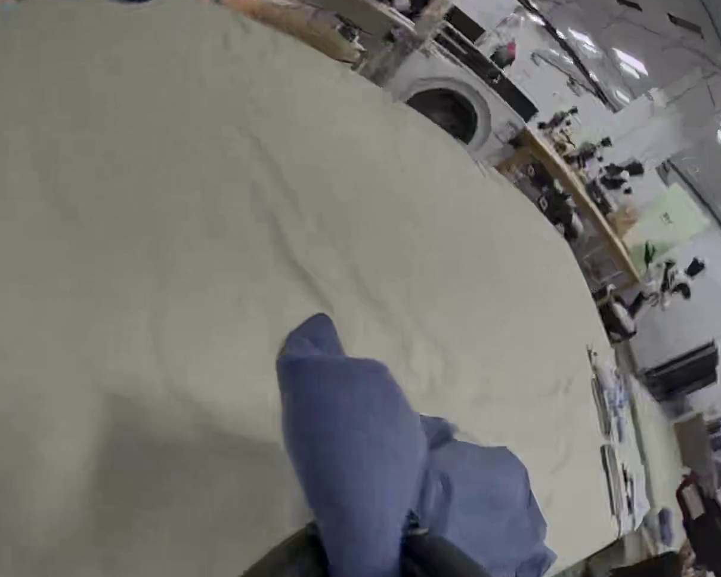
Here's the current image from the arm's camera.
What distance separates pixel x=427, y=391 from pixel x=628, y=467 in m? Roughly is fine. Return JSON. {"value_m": 0.77}
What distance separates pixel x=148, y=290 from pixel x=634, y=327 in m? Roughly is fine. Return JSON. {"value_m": 4.72}
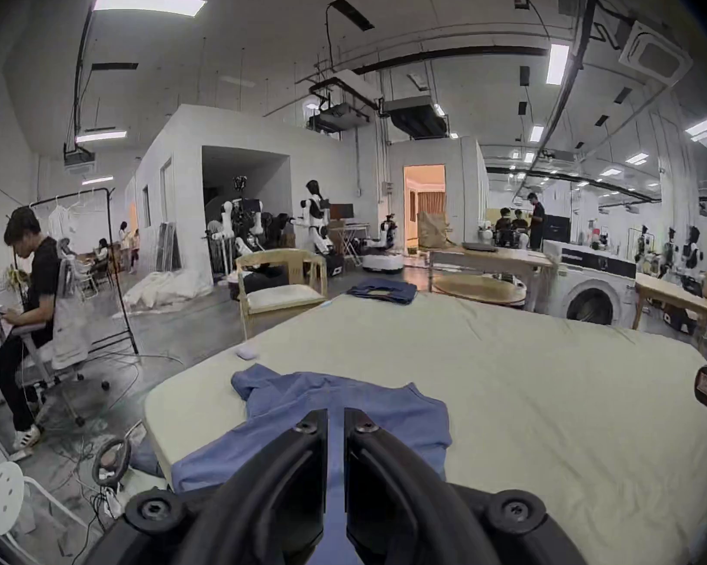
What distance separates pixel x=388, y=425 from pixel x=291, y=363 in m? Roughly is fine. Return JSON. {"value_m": 0.29}
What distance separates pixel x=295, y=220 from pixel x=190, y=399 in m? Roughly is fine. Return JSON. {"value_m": 3.67}
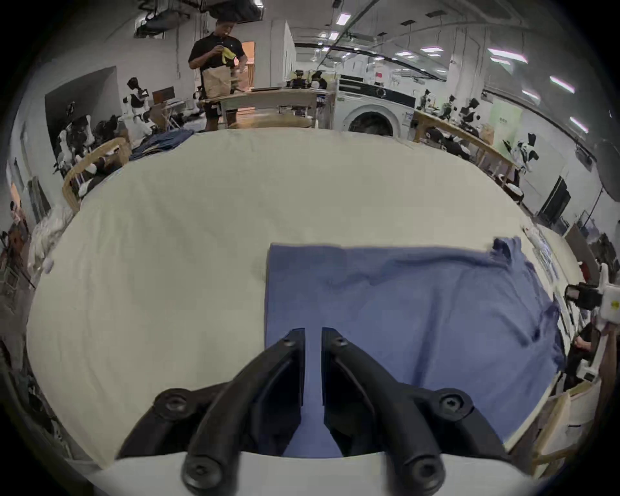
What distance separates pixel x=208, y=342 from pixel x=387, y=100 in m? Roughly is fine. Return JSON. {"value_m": 1.47}
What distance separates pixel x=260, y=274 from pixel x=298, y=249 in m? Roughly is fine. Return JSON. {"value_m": 0.06}
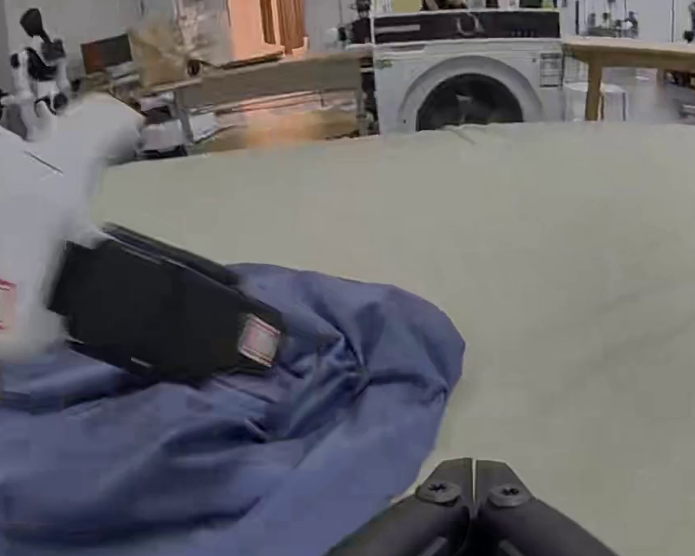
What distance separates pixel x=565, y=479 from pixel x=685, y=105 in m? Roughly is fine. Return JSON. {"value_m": 4.74}
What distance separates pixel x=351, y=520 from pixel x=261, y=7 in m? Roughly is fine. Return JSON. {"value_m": 7.69}
